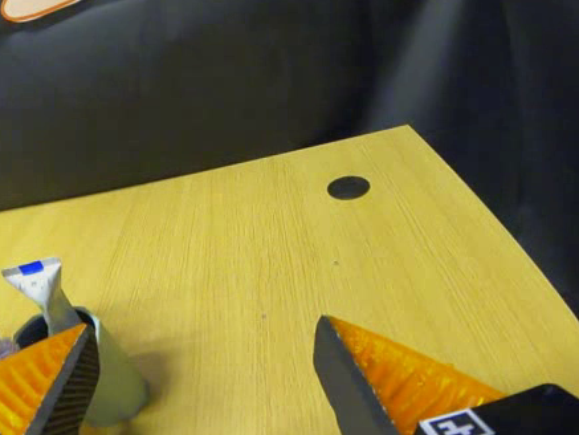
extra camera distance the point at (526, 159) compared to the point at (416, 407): 61.3 cm
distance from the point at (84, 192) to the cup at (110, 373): 48.0 cm
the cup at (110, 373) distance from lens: 26.4 cm
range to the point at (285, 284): 41.1 cm
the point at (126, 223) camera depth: 55.2 cm
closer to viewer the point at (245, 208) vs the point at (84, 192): the point at (245, 208)
